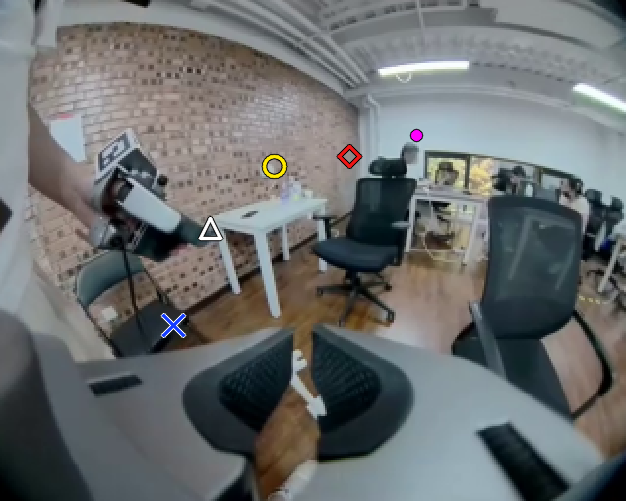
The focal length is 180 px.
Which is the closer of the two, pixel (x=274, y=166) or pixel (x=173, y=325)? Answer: pixel (x=173, y=325)
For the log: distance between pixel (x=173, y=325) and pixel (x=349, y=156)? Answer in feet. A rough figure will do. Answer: 12 feet
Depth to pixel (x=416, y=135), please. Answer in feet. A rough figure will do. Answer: 9 feet
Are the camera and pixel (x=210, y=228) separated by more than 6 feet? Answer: no
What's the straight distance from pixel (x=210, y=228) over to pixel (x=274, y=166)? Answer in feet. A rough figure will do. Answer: 3 feet
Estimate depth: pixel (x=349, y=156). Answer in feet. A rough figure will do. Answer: 10 feet
